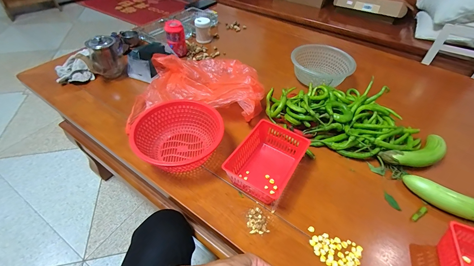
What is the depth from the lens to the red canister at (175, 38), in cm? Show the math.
Edges: (172, 19), (180, 57)
Real span parallel to the image plane ≈ 12.5 cm
Apparent span = sqrt((180 - 172)^2 + (57 - 19)^2) = 39 px
Focal length ≈ 230 px
Distance from the camera = focal length * real span / apparent span = 230 * 12.5 / 39 = 73.7 cm
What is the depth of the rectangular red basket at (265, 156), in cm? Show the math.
Edges: (282, 127), (245, 191)
Real span parallel to the image plane ≈ 14.9 cm
Apparent span = sqrt((282 - 245)^2 + (191 - 127)^2) = 74 px
Distance from the camera = focal length * real span / apparent span = 230 * 14.9 / 74 = 46.3 cm
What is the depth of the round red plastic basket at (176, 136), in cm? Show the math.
Edges: (128, 136), (223, 136)
Real span parallel to the image plane ≈ 19.9 cm
Apparent span = 223 - 128 = 95 px
Distance from the camera = focal length * real span / apparent span = 230 * 19.9 / 95 = 48.2 cm
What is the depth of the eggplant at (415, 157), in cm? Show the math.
Edges: (385, 162), (445, 141)
Real span parallel to the image plane ≈ 13.6 cm
Apparent span = sqrt((445 - 385)^2 + (162 - 141)^2) = 64 px
Distance from the camera = focal length * real span / apparent span = 230 * 13.6 / 64 = 48.9 cm
